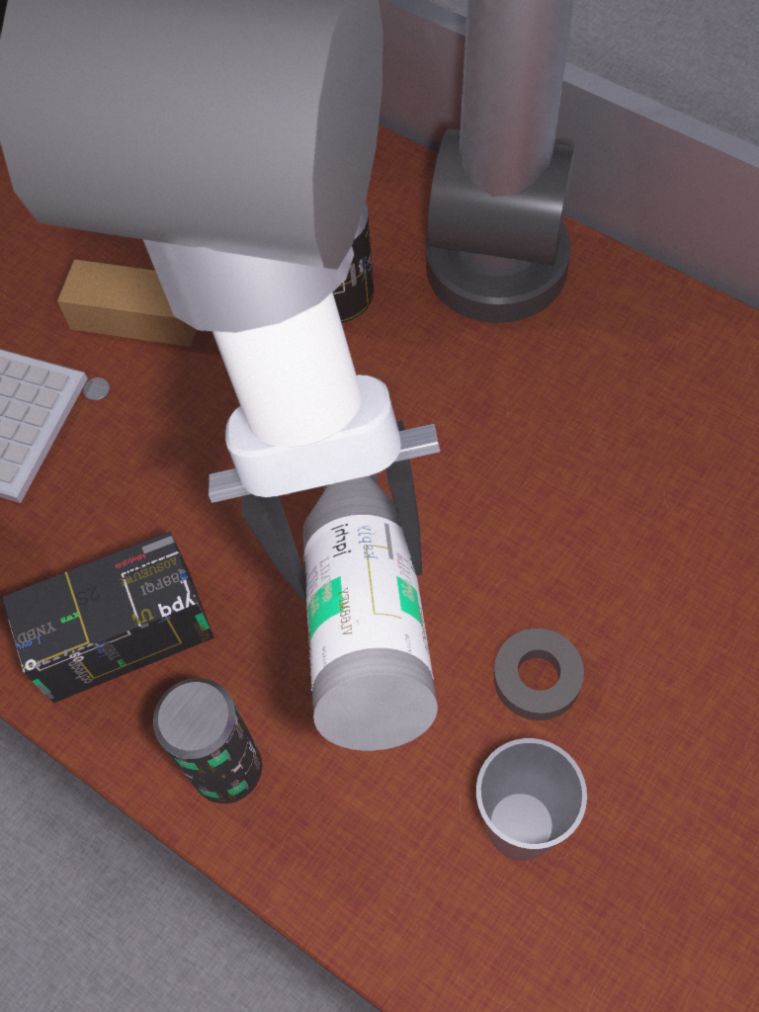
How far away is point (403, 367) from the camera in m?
1.001

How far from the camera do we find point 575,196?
41.42 inches

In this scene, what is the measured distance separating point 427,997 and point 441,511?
367 mm

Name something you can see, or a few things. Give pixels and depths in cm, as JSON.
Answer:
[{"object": "box", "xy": [107, 618], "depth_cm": 82.5}]

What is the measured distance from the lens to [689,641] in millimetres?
874

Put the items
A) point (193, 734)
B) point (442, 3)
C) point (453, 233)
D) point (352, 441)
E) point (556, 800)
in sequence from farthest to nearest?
point (442, 3), point (453, 233), point (556, 800), point (193, 734), point (352, 441)

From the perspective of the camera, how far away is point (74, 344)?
1.028 meters

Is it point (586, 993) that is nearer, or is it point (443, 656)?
point (586, 993)

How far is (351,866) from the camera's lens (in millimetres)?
809

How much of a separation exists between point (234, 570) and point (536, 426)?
28.1cm

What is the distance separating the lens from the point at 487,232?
0.936 metres

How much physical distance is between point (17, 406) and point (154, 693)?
0.944 ft

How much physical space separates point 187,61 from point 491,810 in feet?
1.945

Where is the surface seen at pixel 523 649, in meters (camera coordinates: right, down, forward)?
(0.108, 0.108, 0.857)

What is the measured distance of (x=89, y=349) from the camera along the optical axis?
1025mm

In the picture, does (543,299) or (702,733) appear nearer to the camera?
(702,733)

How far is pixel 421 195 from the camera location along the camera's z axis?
1.090m

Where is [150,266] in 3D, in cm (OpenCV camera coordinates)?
(-21.4, -22.4, 106.5)
